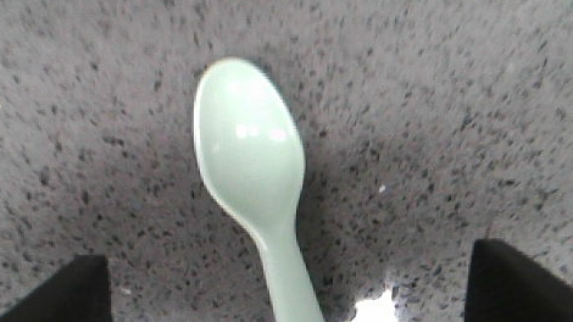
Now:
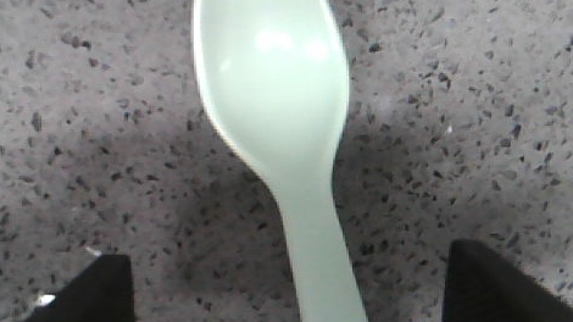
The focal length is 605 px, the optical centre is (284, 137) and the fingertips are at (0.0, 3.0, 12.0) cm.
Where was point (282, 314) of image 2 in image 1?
out of view
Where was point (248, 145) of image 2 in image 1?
[235, 206]
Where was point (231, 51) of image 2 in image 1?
[219, 139]
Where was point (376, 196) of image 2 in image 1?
[331, 241]
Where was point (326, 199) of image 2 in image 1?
[292, 241]
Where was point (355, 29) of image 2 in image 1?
[307, 122]
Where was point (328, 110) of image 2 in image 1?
[290, 179]
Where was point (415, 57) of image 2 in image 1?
[352, 139]
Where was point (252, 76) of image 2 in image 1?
[235, 157]
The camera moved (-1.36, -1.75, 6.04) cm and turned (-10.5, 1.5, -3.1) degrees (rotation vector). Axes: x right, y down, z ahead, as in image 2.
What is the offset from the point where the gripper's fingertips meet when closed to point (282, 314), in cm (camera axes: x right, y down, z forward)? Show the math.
Same point in image 1: out of view, so can't triangulate
Depth by eye ~ 15.6 cm
Right of the camera = (x - centre x) * depth / focal length = (282 - 284) * 15.6 / 605 = -0.1 cm
Down from the camera = (y - centre y) * depth / focal length = (314 - 137) * 15.6 / 605 = 4.6 cm
From the fingertips = (right, down, depth) - fingertips = (-0.1, 4.6, 15.6) - (0.0, 3.0, 12.0) = (-0.1, 1.6, 3.6) cm
Between the fingers? no
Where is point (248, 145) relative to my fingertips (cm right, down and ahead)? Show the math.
Same point in image 1: (235, 206)
Lens distortion: small
Corrected for the turn = (235, 206) rotated by (10.5, -1.5, 3.1) degrees = (219, 92)
Shift in y = 92 - 145 = -53 px
Pixels from centre = 92 - 137 = -45 px
Depth = (focal length * move down - pixels from centre * move ahead) / shift = (605 * (-1.75) - (-45) * 6.04) / (-53) = (-1058.75 - (-271.8)) / (-53) = -786.95 / (-53) = 14.8 cm
Right of the camera = (x - centre x) * depth / focal length = (248 - 284) * 14.8 / 605 = -0.9 cm
Down from the camera = (y - centre y) * depth / focal length = (145 - 137) * 14.8 / 605 = 0.2 cm
From the fingertips = (right, down, depth) - fingertips = (-0.9, 0.2, 14.8) - (0.0, 3.0, 12.0) = (-0.9, -2.8, 2.8) cm
Between the fingers? no
